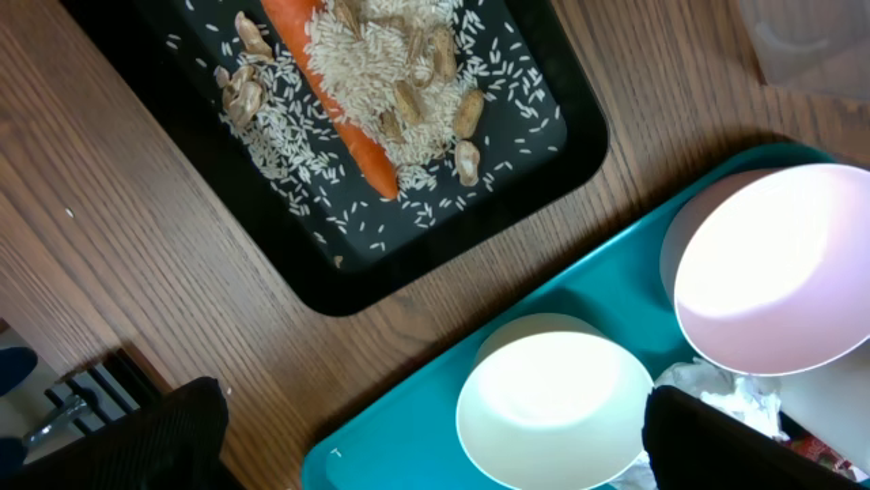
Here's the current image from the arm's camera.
Of the shallow black rectangular tray seen at 128,25 and the carrot seen at 370,151, the manipulator's fingertips sit nearer to the carrot.
From the hand camera's perspective, the white bowl seen at 551,407 is offset from the gripper centerline by 16.6 cm down.
The white bowl seen at 551,407 is positioned to the gripper's right.
The axial distance from the jaws to the white bowl seen at 551,407 is 15.8 cm.
